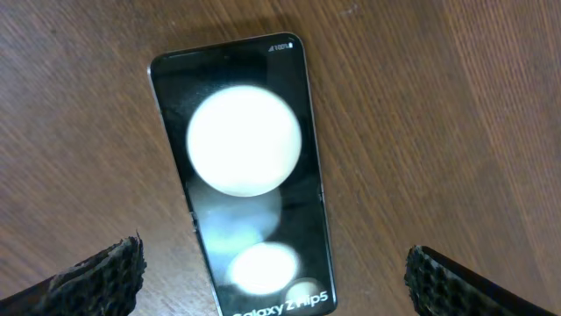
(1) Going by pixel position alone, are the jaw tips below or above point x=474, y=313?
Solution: above
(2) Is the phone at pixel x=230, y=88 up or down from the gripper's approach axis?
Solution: up
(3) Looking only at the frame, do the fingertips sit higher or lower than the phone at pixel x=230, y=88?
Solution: lower
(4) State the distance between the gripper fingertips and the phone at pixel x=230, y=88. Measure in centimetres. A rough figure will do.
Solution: 9
